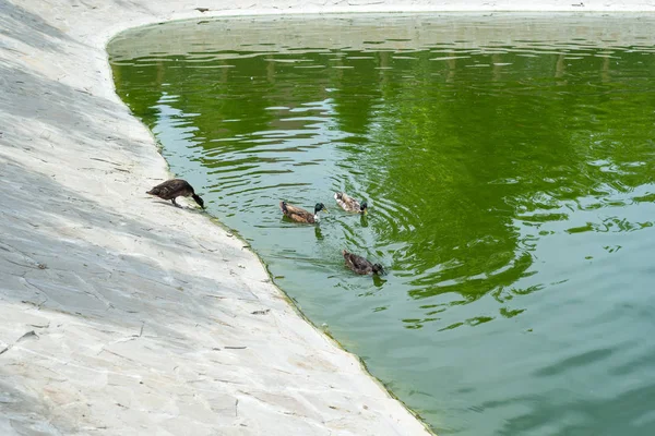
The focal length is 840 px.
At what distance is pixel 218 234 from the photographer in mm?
15062

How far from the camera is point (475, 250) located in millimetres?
14258

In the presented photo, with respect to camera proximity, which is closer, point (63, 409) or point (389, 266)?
point (63, 409)

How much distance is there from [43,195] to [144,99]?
55.7 feet

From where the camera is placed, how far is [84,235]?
39.7ft

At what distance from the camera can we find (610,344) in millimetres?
11023

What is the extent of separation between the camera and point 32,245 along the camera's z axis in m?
10.6

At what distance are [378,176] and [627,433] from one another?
412 inches

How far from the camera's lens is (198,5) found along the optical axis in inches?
2253

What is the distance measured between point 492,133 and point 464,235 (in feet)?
29.1

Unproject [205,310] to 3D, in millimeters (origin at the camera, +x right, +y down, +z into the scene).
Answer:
(-1560, 1182, 10734)

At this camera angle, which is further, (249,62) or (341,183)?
(249,62)

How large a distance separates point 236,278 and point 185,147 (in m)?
10.2

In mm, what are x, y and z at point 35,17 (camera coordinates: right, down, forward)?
(-13583, -9318, 38969)

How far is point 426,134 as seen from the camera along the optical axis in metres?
22.9

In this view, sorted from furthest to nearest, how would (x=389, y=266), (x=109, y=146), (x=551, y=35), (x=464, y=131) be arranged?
(x=551, y=35) → (x=464, y=131) → (x=109, y=146) → (x=389, y=266)

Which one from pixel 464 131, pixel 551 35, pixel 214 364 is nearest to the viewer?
pixel 214 364

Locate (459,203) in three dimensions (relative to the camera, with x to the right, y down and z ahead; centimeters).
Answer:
(262, -29, 1666)

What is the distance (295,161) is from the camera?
2028 cm

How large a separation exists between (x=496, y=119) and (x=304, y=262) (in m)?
12.7

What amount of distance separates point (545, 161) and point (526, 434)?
11766 mm

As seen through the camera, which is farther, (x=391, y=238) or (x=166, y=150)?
(x=166, y=150)

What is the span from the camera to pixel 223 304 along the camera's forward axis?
11.2m
